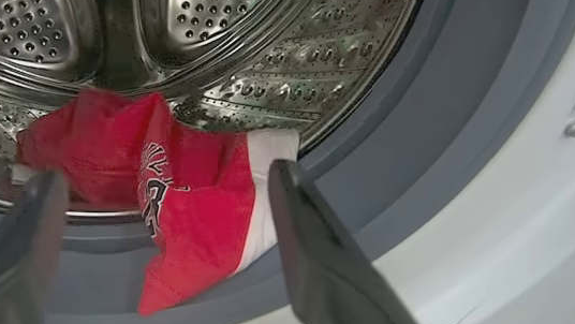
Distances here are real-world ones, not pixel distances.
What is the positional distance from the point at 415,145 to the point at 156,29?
1.079 feet

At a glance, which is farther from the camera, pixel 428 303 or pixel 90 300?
pixel 428 303

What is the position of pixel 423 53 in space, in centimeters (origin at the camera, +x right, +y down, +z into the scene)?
(5.9, -4.8, 24.2)

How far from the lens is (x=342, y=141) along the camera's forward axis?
281 mm

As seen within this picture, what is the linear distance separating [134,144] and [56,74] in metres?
0.248

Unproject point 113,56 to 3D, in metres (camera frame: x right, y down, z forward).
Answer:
(-0.171, -0.103, 0.494)

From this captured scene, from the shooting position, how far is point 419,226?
0.875 feet

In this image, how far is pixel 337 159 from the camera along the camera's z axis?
282mm

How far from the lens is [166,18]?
491 millimetres

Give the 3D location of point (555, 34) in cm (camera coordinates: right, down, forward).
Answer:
(9.5, -4.6, 20.3)

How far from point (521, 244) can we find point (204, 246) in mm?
159

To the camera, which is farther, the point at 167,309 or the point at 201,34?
the point at 201,34

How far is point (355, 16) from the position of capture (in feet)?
1.481

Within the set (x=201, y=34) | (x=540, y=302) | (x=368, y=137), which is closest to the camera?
(x=368, y=137)

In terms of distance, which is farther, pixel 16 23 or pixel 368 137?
pixel 16 23

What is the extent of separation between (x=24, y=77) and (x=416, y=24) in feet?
1.251

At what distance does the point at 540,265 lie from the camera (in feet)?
0.970

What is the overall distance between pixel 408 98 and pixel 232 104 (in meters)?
0.275

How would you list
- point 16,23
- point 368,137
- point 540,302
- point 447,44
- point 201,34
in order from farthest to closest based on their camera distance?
point 201,34 > point 16,23 > point 540,302 > point 368,137 > point 447,44

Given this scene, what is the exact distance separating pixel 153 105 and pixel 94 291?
113 mm

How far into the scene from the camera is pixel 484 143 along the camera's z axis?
0.767 feet

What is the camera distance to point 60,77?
48.8cm

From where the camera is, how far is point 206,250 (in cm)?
26.1
